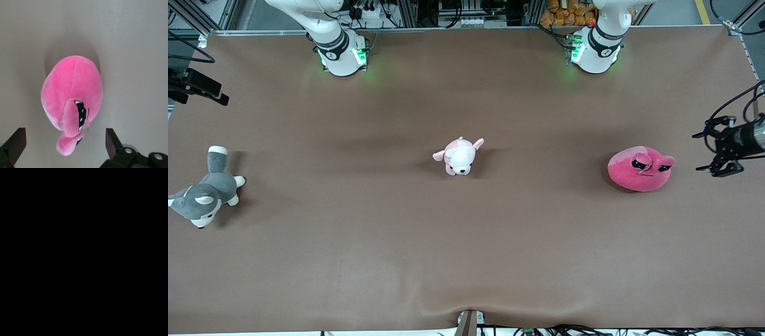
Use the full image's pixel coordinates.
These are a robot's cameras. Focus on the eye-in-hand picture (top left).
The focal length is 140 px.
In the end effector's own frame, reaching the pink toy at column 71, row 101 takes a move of 0.6 cm right, 3.1 cm up and 5.8 cm forward.
